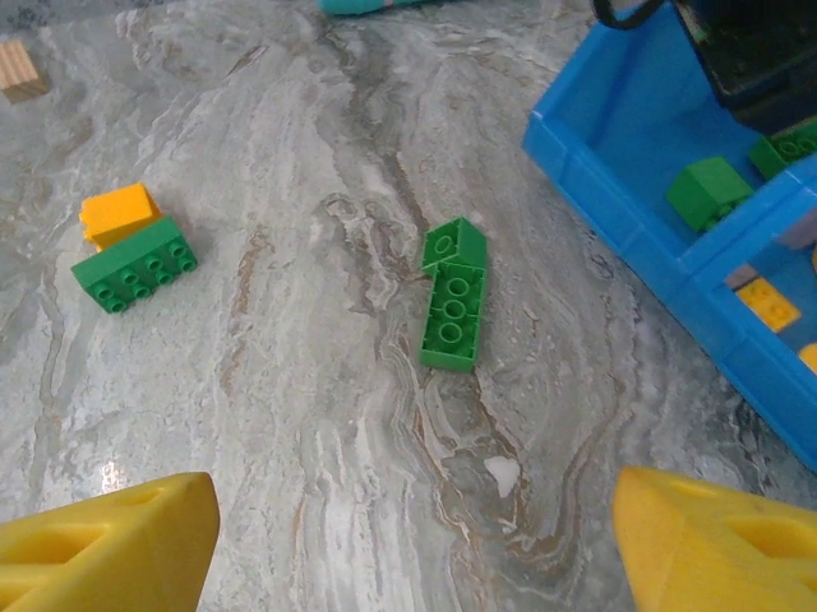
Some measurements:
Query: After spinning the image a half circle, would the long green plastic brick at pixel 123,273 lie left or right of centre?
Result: right
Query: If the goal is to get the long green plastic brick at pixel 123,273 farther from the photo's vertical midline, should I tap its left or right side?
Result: right
